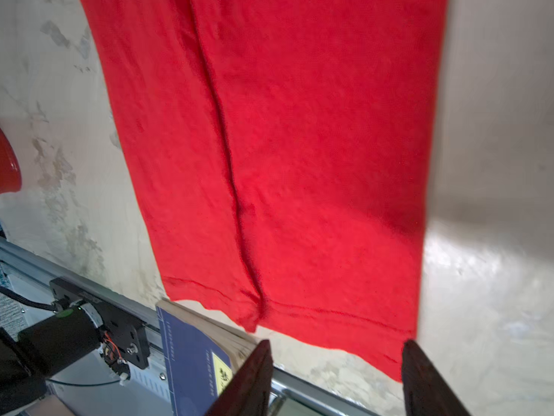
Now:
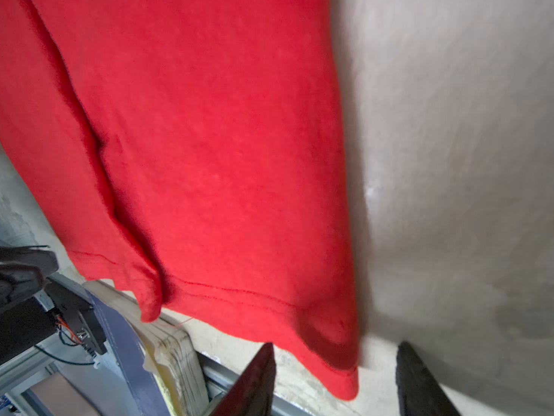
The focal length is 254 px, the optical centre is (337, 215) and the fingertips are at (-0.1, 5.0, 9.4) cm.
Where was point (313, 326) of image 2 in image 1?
[387, 335]
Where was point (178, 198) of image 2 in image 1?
[295, 248]
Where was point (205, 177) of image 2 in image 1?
[321, 239]
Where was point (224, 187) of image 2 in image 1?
[335, 245]
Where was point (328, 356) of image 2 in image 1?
[392, 354]
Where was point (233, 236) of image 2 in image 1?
[334, 275]
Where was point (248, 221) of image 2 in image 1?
[348, 267]
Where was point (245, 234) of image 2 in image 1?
[344, 275]
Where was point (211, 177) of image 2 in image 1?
[326, 239]
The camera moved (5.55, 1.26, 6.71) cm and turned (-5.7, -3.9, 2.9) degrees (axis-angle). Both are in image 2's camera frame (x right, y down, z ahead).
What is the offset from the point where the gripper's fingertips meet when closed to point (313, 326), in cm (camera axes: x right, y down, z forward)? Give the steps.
Match in image 1: (387, 335)
Lens distortion: small
Corrected for the turn = (387, 335) rotated by (5.7, 3.9, -2.9) degrees = (408, 304)
Shift in x = 408 - 313 = 95 px
Pixels from centre = 408 - 337 = 71 px
Depth = (focal length * move right - pixels from centre * move ahead) / shift = (254 * 5.55 - 71 * 6.71) / 95 = (1409.7 - 476.41) / 95 = 933.29 / 95 = 9.8 cm
Right of the camera ≈ -0.9 cm
Down from the camera ≈ 4.0 cm
Offset = (right, down, depth) - fingertips = (-0.9, 4.0, 9.8) - (-0.1, 5.0, 9.4) = (-0.8, -1.0, 0.4) cm
Is that point where the fingertips would close? maybe
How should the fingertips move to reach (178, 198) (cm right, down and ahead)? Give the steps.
Match in image 1: (295, 248)
Lens distortion: small
Corrected for the turn = (295, 248) rotated by (5.7, 3.9, -2.9) degrees = (314, 224)
Shift in x = 314 - 178 = 136 px
Pixels from centre = 314 - 337 = -23 px
Depth = (focal length * move right - pixels from centre * move ahead) / shift = (254 * 5.55 - (-23) * 6.71) / 136 = (1409.7 - (-154.33)) / 136 = 1564.03 / 136 = 11.5 cm
Right of the camera = (x - centre x) * depth / focal length = (178 - 337) * 11.5 / 254 = -7.2 cm
Down from the camera = (y - centre y) * depth / focal length = (198 - 215) * 11.5 / 254 = -0.8 cm
Offset = (right, down, depth) - fingertips = (-7.2, -0.8, 11.5) - (-0.1, 5.0, 9.4) = (-7.1, -5.8, 2.1) cm
Is that point where the fingertips would close? no
